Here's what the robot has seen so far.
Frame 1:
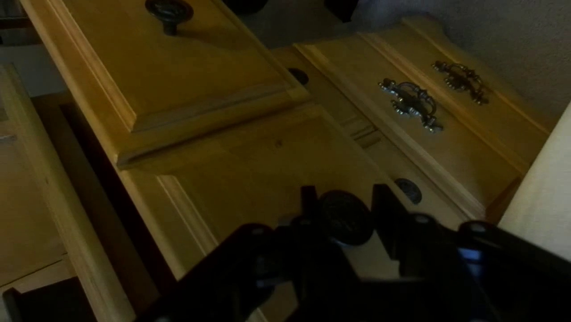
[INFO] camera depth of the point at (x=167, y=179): 19 cm.
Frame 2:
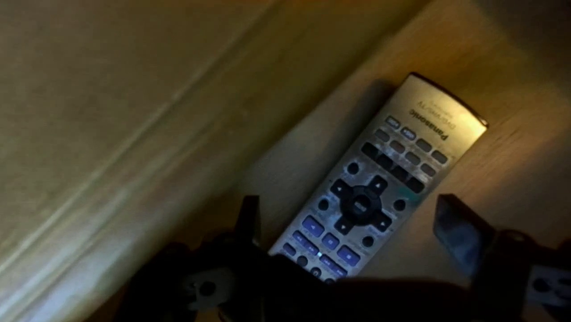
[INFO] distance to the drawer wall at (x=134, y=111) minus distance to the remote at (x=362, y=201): -12 cm.
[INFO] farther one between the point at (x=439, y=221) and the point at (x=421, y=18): The point at (x=421, y=18).
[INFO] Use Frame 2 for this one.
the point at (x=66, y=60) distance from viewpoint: 6 cm.
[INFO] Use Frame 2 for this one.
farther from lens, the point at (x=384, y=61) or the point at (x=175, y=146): The point at (x=384, y=61).
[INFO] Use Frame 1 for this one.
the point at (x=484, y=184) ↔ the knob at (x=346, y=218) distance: 30 cm.
